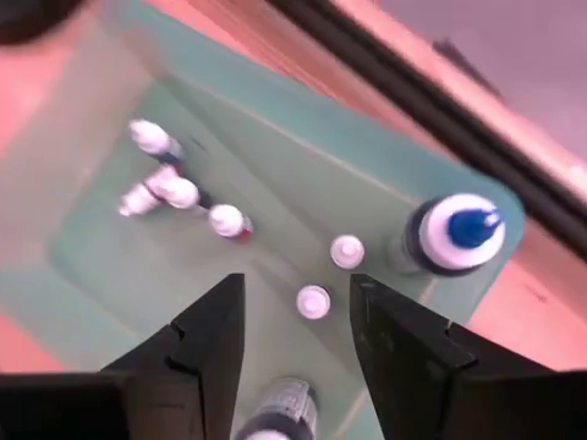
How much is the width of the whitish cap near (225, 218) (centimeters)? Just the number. 1.9
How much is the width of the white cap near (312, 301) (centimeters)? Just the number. 1.8
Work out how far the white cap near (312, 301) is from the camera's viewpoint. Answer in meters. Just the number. 0.208
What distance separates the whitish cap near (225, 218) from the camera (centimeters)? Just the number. 22.3
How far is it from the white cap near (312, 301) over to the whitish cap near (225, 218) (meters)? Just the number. 0.066
